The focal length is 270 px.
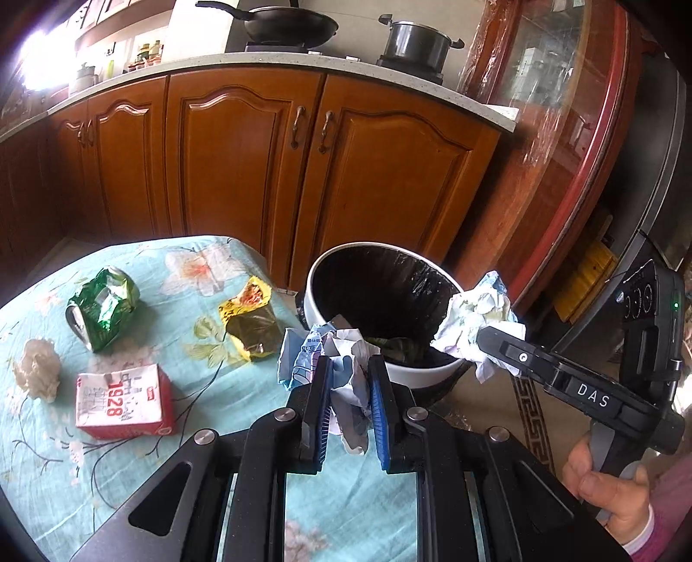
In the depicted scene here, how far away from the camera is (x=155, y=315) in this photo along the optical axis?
0.21 m

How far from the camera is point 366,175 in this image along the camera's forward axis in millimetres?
628

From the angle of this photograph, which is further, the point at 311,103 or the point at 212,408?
the point at 311,103

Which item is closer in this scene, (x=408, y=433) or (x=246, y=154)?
(x=408, y=433)

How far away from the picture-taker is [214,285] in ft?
0.86

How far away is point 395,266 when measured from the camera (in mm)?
374

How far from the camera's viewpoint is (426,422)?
7.4cm

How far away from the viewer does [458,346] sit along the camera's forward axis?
184 millimetres

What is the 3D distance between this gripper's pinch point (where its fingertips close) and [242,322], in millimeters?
105

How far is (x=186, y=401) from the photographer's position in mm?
169

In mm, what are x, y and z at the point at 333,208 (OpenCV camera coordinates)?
(-42, -236, 698)

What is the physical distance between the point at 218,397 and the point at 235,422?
0.082 ft

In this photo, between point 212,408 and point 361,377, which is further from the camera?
point 212,408

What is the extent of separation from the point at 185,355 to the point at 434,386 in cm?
23.4

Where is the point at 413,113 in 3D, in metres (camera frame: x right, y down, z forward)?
(0.151, -0.425, 0.505)

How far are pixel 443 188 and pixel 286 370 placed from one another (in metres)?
0.65

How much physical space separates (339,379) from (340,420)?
1.9 cm

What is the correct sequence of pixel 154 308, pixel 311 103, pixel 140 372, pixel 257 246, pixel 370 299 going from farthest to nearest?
pixel 257 246, pixel 311 103, pixel 370 299, pixel 154 308, pixel 140 372

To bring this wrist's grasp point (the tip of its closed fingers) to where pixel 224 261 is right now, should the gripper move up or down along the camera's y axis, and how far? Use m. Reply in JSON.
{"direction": "up", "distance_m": 0.075}

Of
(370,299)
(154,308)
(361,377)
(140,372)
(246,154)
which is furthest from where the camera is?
(246,154)

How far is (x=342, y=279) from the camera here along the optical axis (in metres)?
0.35

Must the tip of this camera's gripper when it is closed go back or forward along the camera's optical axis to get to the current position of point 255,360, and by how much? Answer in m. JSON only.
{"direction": "forward", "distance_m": 0.082}

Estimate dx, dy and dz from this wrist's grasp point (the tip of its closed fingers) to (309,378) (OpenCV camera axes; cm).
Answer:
(-2.0, 0.8, 0.3)

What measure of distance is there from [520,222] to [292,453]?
67.0 centimetres

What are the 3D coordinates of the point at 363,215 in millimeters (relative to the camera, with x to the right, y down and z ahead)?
(39, -218, 707)

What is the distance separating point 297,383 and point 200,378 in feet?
0.36

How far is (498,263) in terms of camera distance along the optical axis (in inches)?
24.05
